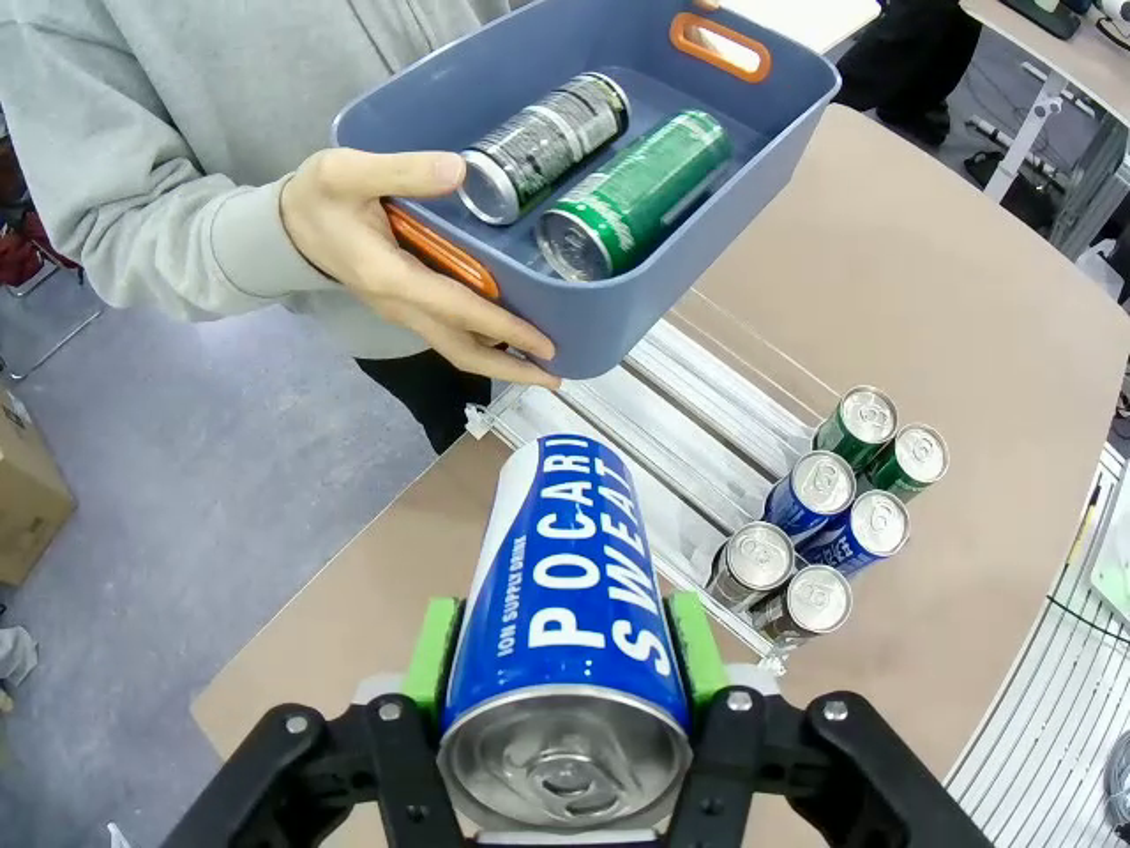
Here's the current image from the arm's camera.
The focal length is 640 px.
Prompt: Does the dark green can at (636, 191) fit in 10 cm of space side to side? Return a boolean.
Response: True

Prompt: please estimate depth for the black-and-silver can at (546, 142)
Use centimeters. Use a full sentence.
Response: Judging by eye, the black-and-silver can at (546, 142) is 34 cm from the camera.

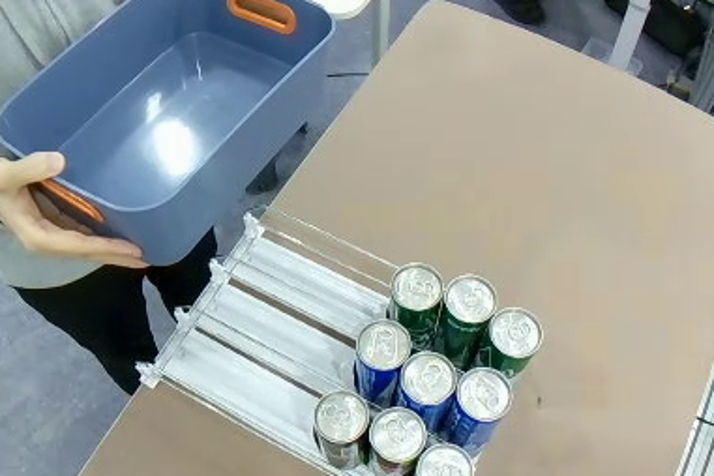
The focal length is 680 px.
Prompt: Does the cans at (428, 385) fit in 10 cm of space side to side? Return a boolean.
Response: True

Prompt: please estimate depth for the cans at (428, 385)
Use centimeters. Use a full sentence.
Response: Judging by eye, the cans at (428, 385) are 60 cm from the camera.

